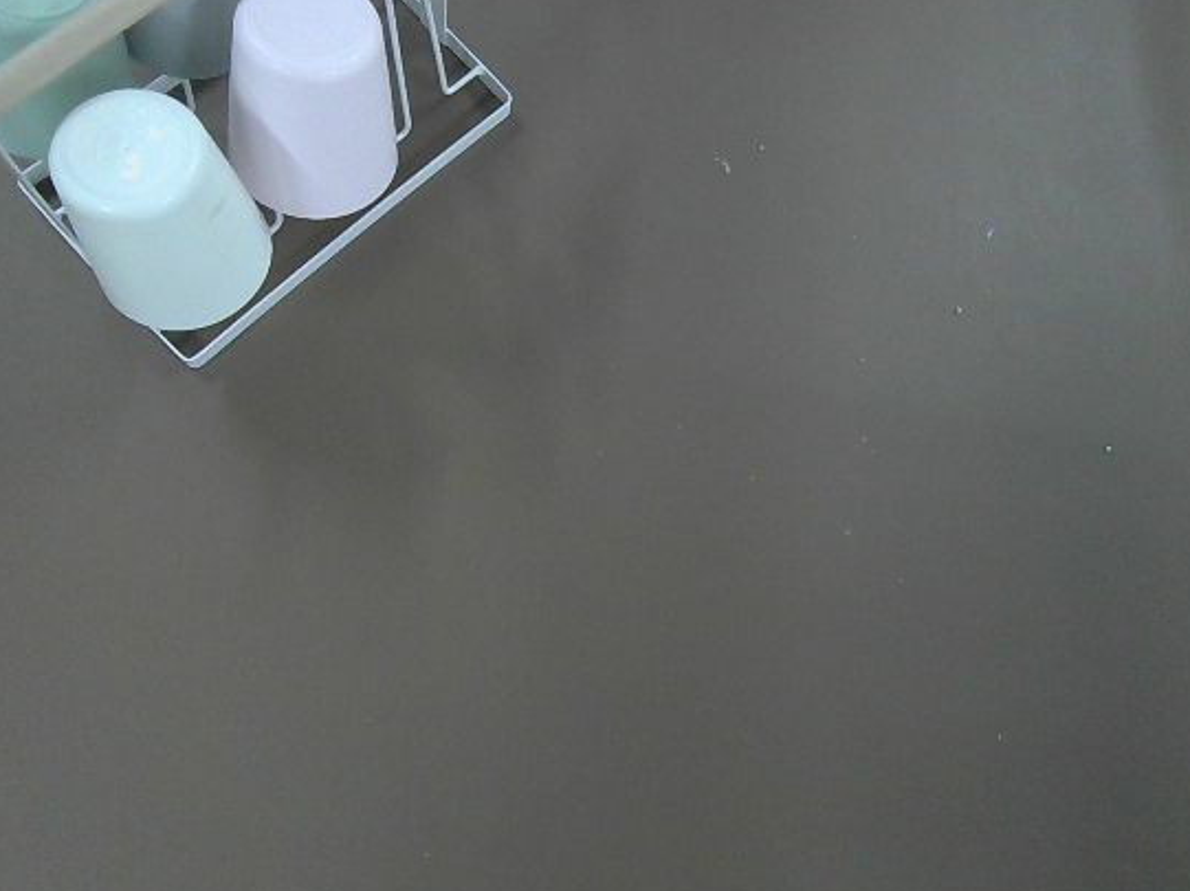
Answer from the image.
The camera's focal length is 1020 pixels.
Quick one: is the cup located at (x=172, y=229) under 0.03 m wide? no
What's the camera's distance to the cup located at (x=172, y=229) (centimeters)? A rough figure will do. About 39 cm.
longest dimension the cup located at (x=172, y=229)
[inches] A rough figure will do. Somewhere around 4 in.
